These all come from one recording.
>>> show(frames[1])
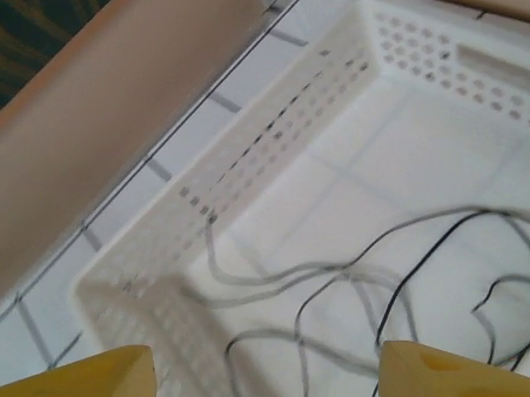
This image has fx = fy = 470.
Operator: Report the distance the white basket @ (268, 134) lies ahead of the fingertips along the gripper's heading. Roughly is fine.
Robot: Around 12 inches.
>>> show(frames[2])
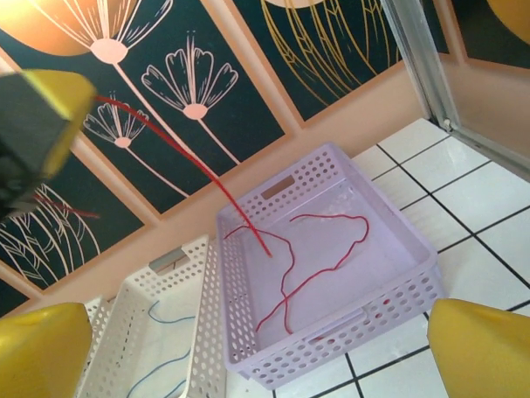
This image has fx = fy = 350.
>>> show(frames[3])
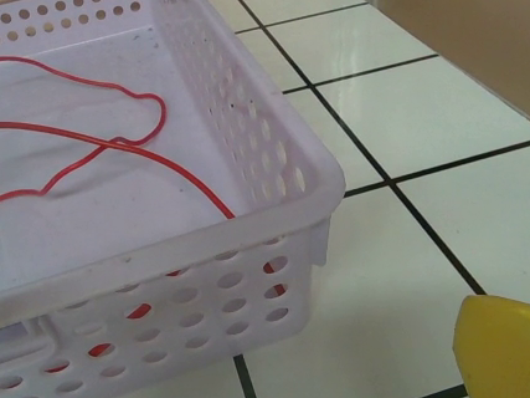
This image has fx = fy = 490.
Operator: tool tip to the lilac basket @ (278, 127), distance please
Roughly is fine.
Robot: Around 4 inches.
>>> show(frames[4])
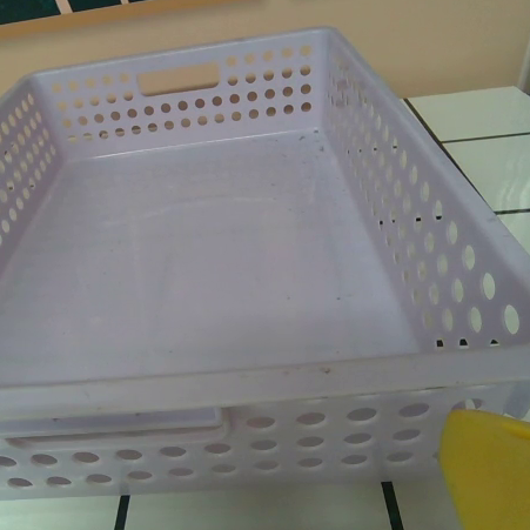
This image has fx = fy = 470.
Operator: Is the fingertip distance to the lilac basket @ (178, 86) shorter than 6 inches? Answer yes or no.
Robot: No.
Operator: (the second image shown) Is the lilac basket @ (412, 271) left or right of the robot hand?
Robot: Right.
